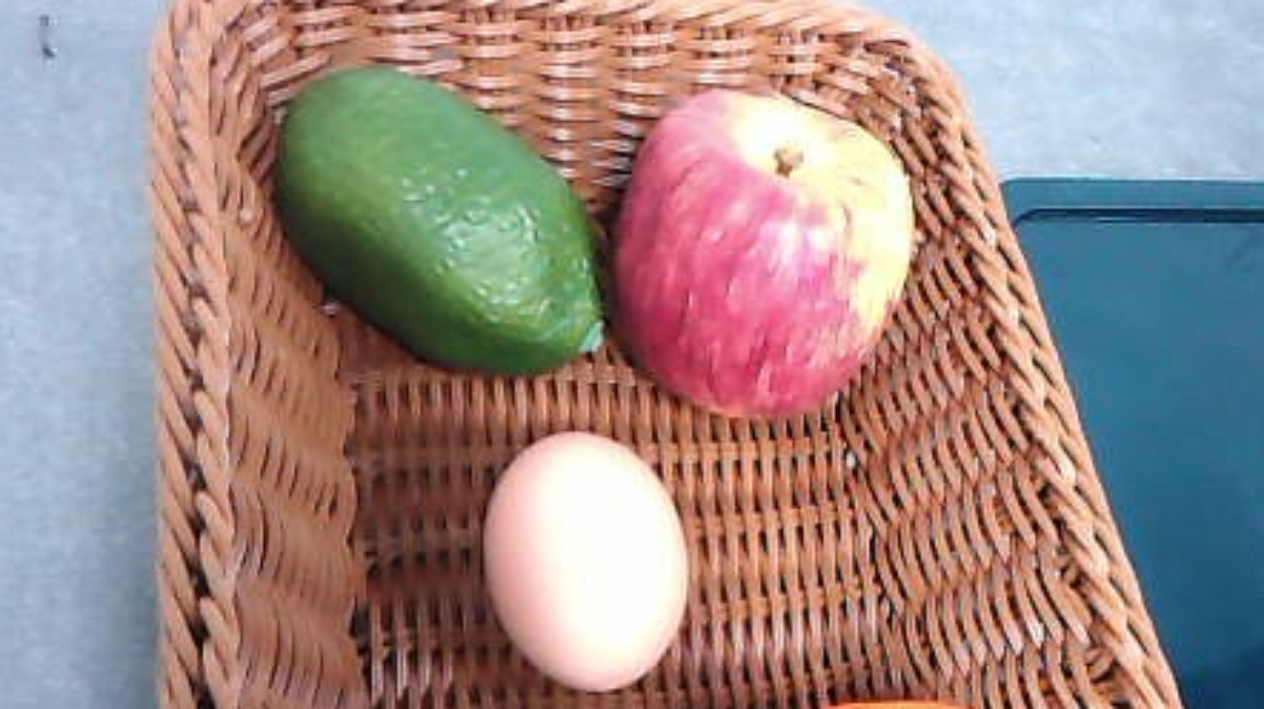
Compute the real length of the green fruit at pixel (424, 212). I need it in inches.
3.3 inches
